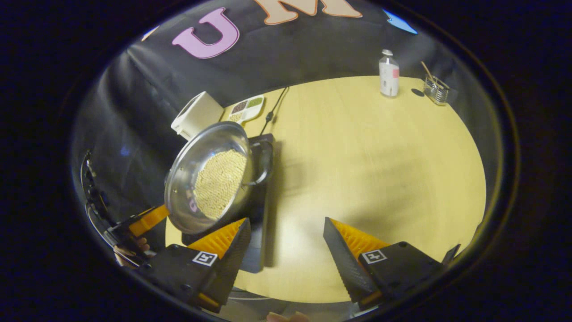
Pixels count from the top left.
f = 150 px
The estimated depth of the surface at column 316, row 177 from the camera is 31.3 centimeters.
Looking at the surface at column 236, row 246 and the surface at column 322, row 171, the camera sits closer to the surface at column 236, row 246.
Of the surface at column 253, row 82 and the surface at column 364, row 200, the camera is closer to the surface at column 364, row 200.
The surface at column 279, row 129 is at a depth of 42.9 centimeters.
